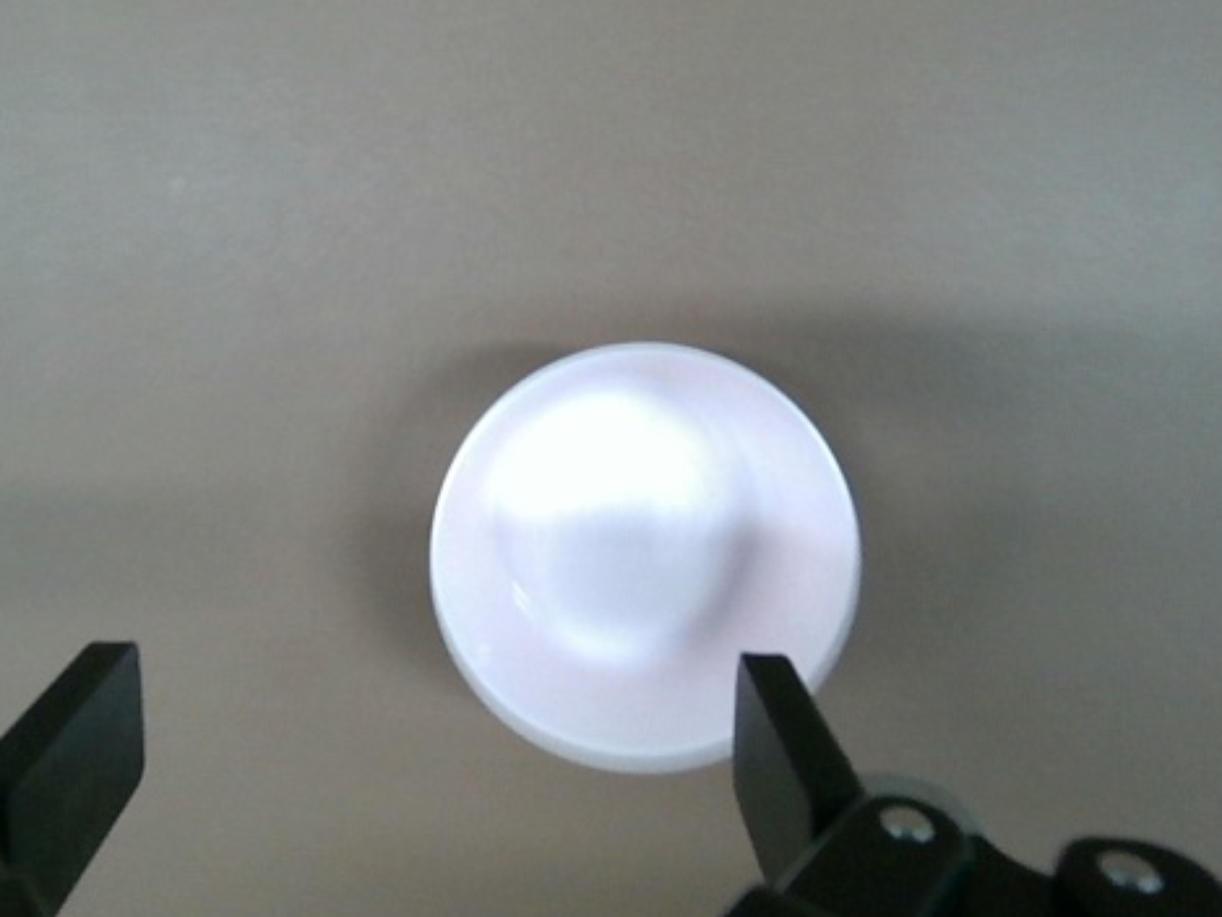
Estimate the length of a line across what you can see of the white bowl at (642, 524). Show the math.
Real span ≈ 12.4 cm
Edges: (469, 684), (811, 427)
Apparent span = √((811 - 469)² + (684 - 427)²) = 428 px
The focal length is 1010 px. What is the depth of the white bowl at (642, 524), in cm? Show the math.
Distance from the camera = focal length × real span / apparent span = 1010 × 12.4 / 428 = 29.3 cm
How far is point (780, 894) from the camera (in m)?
0.090
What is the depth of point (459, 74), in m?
0.317
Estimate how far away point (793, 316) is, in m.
0.320
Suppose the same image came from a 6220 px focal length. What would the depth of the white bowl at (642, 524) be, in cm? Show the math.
Distance from the camera = focal length × real span / apparent span = 6220 × 12.4 / 428 = 180.2 cm
